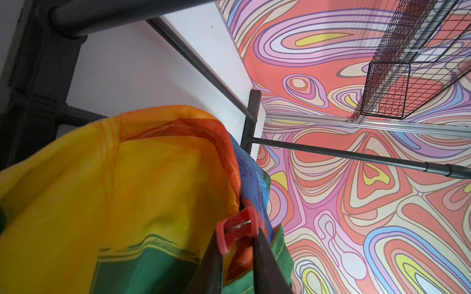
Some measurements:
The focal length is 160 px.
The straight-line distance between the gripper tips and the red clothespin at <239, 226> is 1.7 cm.
